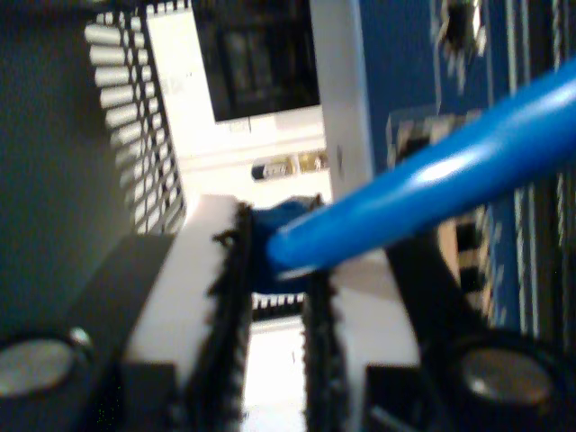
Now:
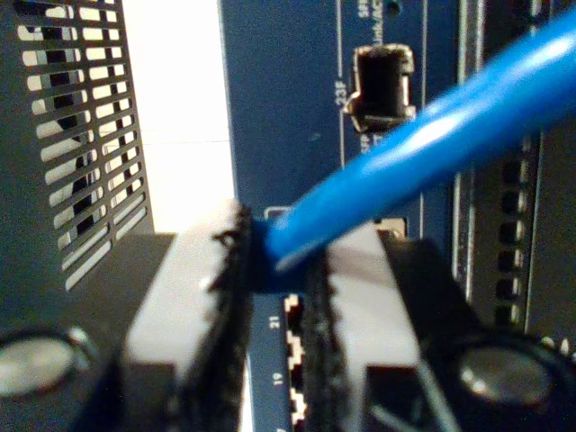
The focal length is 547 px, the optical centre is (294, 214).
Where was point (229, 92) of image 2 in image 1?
[359, 40]
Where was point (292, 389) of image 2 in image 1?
hidden
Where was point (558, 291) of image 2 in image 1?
out of view
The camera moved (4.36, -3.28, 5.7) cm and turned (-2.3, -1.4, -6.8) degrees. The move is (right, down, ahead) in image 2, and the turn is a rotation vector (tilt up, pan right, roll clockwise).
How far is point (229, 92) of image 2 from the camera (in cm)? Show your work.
Same point in image 1: (359, 40)
Lens distortion: small
Without the rotation = (359, 40) rotated by (2.3, 1.4, 6.8) degrees = (395, 25)
Disparity in x = 395 - 229 = 166 px
Pixels from centre = 395 - 294 = 101 px
Depth = (focal length · move right - pixels from centre · move ahead) / disparity = (547 · 4.36 - 101 · 5.7) / 166 = (2384.92 - 575.7) / 166 = 1809.22 / 166 = 10.9 cm
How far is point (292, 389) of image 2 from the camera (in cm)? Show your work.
Same point in image 1: hidden, so can't triangulate
Depth ≈ 13.1 cm
